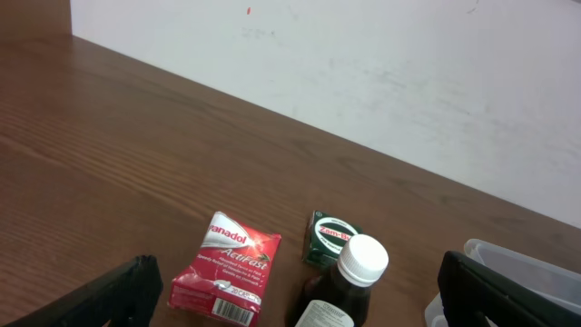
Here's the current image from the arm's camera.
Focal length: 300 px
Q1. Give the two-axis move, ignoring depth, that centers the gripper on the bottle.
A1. Right by 3.1 cm, then down by 9.9 cm

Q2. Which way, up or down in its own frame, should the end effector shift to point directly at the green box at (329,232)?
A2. Down

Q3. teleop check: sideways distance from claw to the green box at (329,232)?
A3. Right by 4.2 cm

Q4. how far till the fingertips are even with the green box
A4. Around 19.3 cm

